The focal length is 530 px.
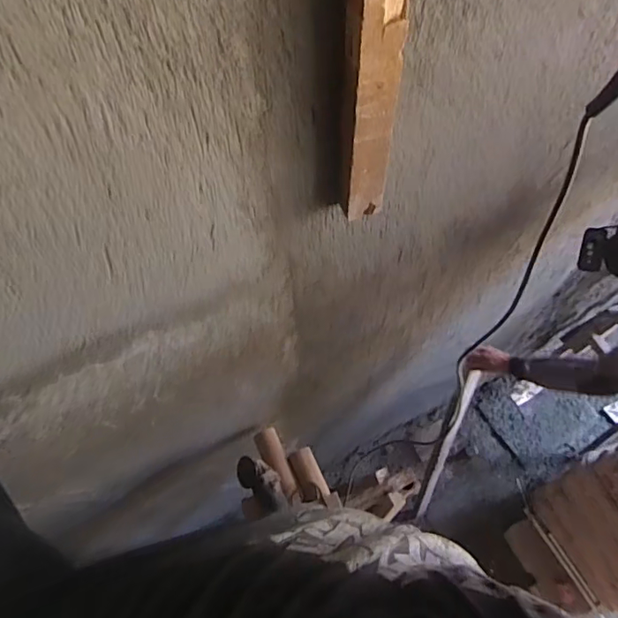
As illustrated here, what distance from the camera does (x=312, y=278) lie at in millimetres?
1001

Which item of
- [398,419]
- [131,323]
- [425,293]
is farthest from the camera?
[398,419]

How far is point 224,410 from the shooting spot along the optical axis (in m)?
1.42

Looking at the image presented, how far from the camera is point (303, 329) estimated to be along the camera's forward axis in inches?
46.60

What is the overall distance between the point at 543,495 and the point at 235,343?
2.00 metres

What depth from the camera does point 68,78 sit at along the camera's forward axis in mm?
483

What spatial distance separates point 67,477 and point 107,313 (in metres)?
0.72

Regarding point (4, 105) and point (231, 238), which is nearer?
point (4, 105)

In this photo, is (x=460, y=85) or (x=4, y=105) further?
(x=460, y=85)

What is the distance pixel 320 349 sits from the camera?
1331 mm

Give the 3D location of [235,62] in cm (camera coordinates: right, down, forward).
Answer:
(-7.6, -25.5, 54.4)

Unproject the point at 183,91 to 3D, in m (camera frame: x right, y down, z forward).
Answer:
(-0.130, -0.225, 0.545)

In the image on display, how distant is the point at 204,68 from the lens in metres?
0.53

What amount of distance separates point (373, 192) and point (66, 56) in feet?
1.44

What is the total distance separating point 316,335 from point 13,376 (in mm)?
634

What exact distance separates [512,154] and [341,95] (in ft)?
1.51

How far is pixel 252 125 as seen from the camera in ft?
2.05

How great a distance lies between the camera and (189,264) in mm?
803

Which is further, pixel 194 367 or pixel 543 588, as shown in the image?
pixel 543 588

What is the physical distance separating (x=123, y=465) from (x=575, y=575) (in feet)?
6.79

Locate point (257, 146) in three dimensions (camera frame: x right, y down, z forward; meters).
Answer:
(-0.064, -0.203, 0.655)

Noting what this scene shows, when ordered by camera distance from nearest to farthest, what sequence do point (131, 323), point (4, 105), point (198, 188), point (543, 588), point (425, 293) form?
point (4, 105)
point (198, 188)
point (131, 323)
point (425, 293)
point (543, 588)

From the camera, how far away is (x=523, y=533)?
8.245 feet
